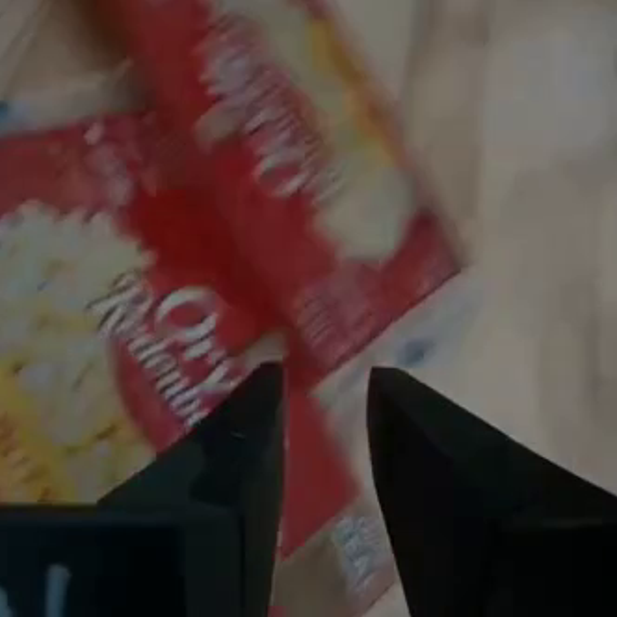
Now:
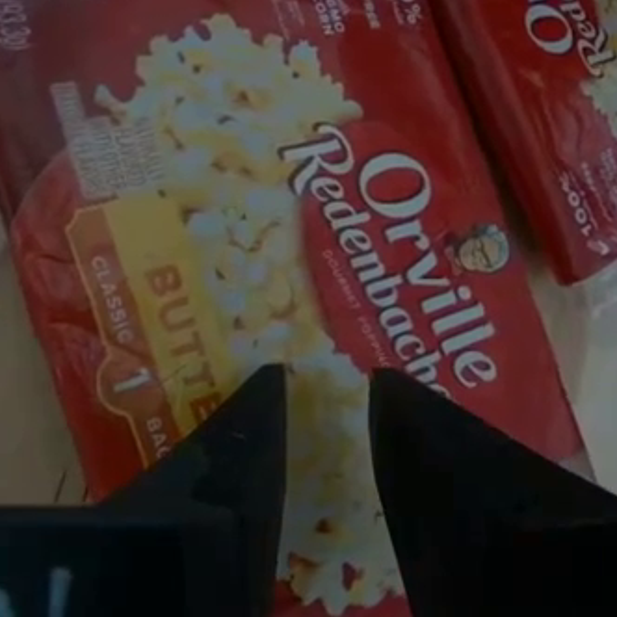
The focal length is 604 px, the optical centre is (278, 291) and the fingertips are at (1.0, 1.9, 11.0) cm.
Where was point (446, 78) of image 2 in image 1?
[218, 223]
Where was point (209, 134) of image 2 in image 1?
[27, 302]
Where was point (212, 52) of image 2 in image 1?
[24, 235]
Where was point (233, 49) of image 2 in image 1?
[41, 229]
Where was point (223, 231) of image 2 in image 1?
[48, 379]
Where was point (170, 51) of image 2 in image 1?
out of view
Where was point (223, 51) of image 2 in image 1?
[33, 231]
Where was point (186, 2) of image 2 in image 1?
out of view
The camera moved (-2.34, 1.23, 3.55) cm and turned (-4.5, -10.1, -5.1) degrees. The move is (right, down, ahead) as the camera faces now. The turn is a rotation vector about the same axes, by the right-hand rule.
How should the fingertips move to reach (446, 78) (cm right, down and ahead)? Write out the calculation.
In image 1: (218, 223)
Lens distortion: small
With the camera's turn undone = (218, 223) rotated by (4.5, 10.1, 5.1) degrees = (333, 174)
Shift in x = 333 − 446 = -113 px
Pixels from centre = 333 − 278 = 55 px
Depth = (focal length × move right − pixels from centre × move ahead) ÷ shift = (604 × (-2.34) − 55 × 3.55) ÷ (-113) = (-1413.36 − 195.25) ÷ (-113) = -1608.61 ÷ (-113) = 14.2 cm
Right of the camera = (x − centre x) × depth ÷ focal length = (446 − 278) × 14.2 ÷ 604 = 3.9 cm
Down from the camera = (y − centre y) × depth ÷ focal length = (78 − 291) × 14.2 ÷ 604 = -5.0 cm
Offset = (right, down, depth) − fingertips = (3.9, -5.0, 14.2) − (1.0, 1.9, 11.0) = (2.9, -6.9, 3.2) cm
If I closed now, would that point be between the fingertips? no
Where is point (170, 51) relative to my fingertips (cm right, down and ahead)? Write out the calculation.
In image 1: out of view, so can't triangulate
Estimated depth ≈ 11.7 cm
Right of the camera = (x − centre x) × depth ÷ focal length = (170 − 278) × 11.7 ÷ 604 = -2.1 cm
Down from the camera = (y − centre y) × depth ÷ focal length = (51 − 291) × 11.7 ÷ 604 = -4.6 cm
Offset = (right, down, depth) − fingertips = (-2.1, -4.6, 11.7) − (1.0, 1.9, 11.0) = (-3.1, -6.5, 0.7) cm
If I closed now, would that point be between the fingertips? no
